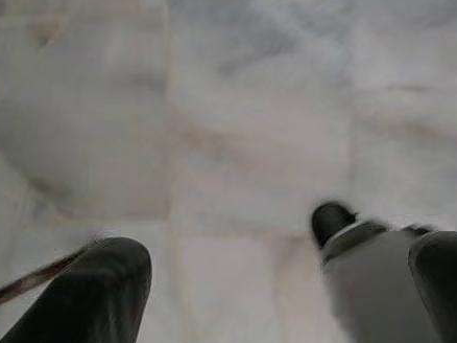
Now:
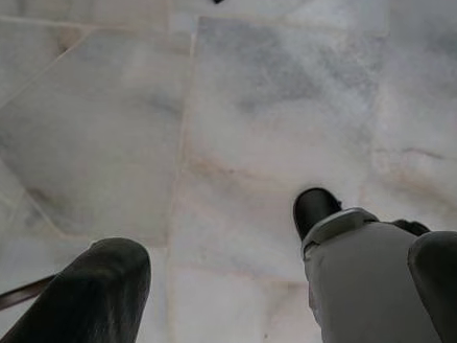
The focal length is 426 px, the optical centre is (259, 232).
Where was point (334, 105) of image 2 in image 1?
[311, 54]
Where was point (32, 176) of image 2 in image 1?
[33, 168]
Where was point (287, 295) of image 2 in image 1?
[292, 248]
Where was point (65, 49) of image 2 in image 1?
[46, 41]
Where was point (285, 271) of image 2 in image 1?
[286, 224]
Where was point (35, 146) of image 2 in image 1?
[32, 140]
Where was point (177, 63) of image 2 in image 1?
[154, 38]
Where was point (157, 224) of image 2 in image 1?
[156, 197]
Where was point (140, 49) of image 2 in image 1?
[117, 30]
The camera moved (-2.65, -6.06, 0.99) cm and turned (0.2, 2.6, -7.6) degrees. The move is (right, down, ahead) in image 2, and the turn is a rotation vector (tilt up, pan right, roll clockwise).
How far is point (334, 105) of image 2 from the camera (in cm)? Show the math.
Match in image 1: (311, 54)
Lens distortion: small
Without the rotation = (311, 54) rotated by (-0.2, -2.6, 7.6) degrees = (314, 64)
Disparity in y = 64 - 105 = -41 px
Pixels from centre = 64 - 232 = -168 px
Depth = (focal length × move down - pixels from centre × move ahead) / disparity = (426 × (-6.06) - (-168) × 0.99) / (-41) = (-2581.56 - (-166.32)) / (-41) = -2415.24 / (-41) = 58.9 cm
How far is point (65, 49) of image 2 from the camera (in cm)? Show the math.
Match in image 1: (46, 41)
Lens distortion: small
Without the rotation = (46, 41) rotated by (-0.2, -2.6, 7.6) degrees = (50, 10)
Disparity in y = 10 - 49 = -39 px
Pixels from centre = 10 - 232 = -222 px
Depth = (focal length × move down - pixels from centre × move ahead) / disparity = (426 × (-6.06) - (-222) × 0.99) / (-39) = (-2581.56 - (-219.78)) / (-39) = -2361.78 / (-39) = 60.6 cm
